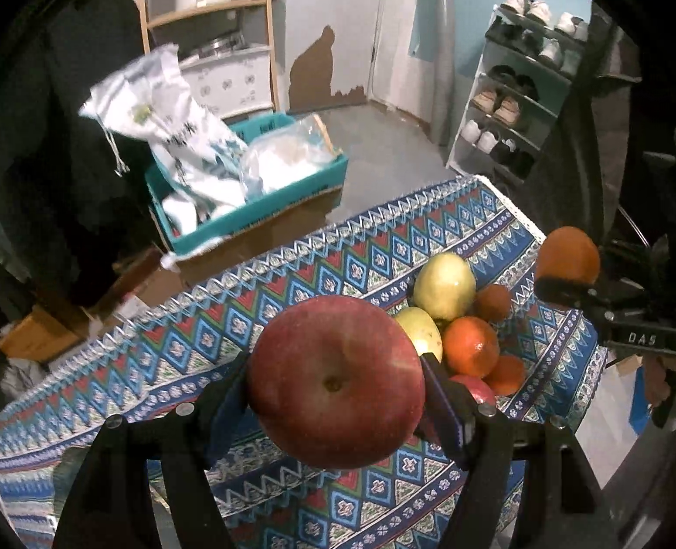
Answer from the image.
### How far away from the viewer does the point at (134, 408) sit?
Depth: 0.190 m.

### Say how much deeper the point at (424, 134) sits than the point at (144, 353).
About 1.171 m further away.

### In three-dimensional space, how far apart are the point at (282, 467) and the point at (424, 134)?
Around 1.655 m.

